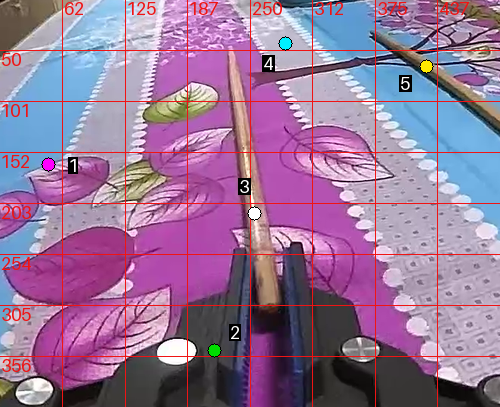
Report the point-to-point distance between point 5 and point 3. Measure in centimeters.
15.4 centimetres
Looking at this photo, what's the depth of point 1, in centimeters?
22.2 centimetres
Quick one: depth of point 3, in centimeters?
15.8 centimetres
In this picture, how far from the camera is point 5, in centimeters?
24.4 centimetres
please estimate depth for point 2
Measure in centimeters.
8.5 centimetres
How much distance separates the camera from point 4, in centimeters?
32.4 centimetres
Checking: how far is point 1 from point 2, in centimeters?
17.4 centimetres
